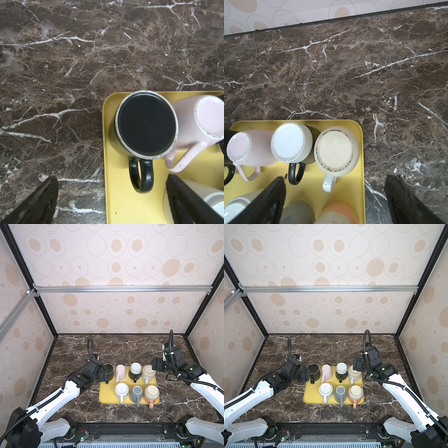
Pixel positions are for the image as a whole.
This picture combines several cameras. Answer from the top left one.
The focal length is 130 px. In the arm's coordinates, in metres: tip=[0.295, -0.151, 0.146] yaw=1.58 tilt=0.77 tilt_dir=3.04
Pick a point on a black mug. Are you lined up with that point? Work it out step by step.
Black mug: pixel (146, 124)
Where the gripper would land, going straight down: (102, 167)
Gap right in the picture ~ 0.047 m
Gap up in the picture ~ 0.054 m
Picture right, in the arm's axes = (cos(yaw), sin(yaw)) = (cos(1.58), sin(1.58)) = (-0.009, 1.000)
Picture up, in the arm's axes = (-sin(yaw), cos(yaw)) = (-1.000, -0.009)
Move = gap right * picture right + gap up * picture up = 0.047 * (-0.009, 1.000) + 0.054 * (-1.000, -0.009) = (-0.054, 0.047) m
Goal = tip + move = (0.295, -0.151) + (-0.054, 0.047) = (0.241, -0.104) m
Length of the move = sqrt((-0.054)**2 + 0.047**2) = 0.072 m
Lined up (within 0.02 m)? 0.072 >= 0.02, so no
